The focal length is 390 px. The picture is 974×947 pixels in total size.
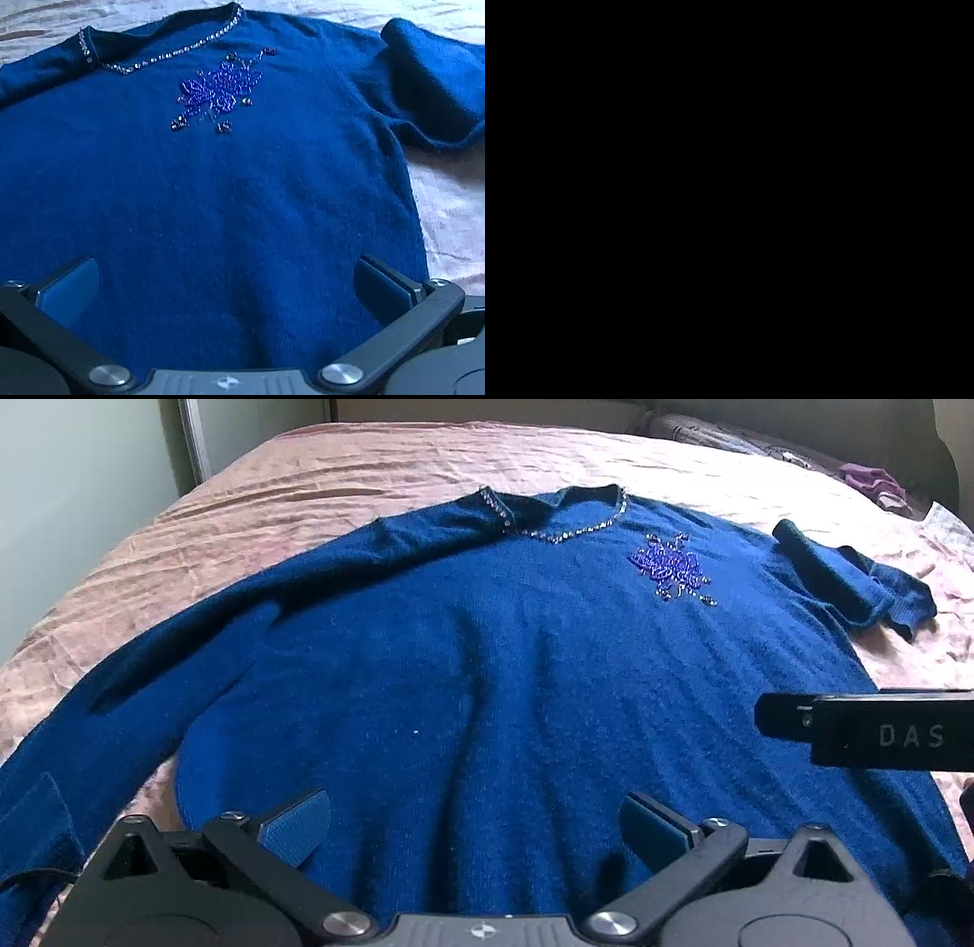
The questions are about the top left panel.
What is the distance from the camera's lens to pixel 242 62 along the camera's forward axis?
1.033 feet

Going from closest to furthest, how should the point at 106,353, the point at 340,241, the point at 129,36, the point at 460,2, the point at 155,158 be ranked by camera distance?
the point at 106,353 < the point at 340,241 < the point at 155,158 < the point at 129,36 < the point at 460,2

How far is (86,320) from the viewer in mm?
164

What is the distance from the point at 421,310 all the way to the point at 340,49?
290mm

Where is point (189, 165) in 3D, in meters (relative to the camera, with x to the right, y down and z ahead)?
(-0.031, -0.019, 0.230)

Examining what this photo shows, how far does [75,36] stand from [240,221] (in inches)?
10.38

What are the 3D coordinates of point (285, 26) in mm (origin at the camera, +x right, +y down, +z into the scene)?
(44, -167, 361)

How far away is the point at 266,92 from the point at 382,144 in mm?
97

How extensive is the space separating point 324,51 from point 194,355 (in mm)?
269

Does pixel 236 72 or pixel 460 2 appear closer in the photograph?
pixel 236 72

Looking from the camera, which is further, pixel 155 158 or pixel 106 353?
pixel 155 158

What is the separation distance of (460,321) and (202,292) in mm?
113

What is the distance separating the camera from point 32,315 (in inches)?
2.99

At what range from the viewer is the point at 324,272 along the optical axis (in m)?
0.18

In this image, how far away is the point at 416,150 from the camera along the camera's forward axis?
23.2 centimetres

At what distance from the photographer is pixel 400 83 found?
267mm

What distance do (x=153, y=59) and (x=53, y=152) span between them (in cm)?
13.1

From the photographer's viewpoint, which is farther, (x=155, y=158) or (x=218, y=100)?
(x=218, y=100)

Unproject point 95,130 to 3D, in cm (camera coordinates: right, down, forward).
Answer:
(-10.3, -4.6, 26.3)

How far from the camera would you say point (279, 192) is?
0.21 m

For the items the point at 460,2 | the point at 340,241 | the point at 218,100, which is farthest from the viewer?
the point at 460,2

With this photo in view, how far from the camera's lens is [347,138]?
0.24 meters

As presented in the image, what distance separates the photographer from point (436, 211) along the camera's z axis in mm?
199
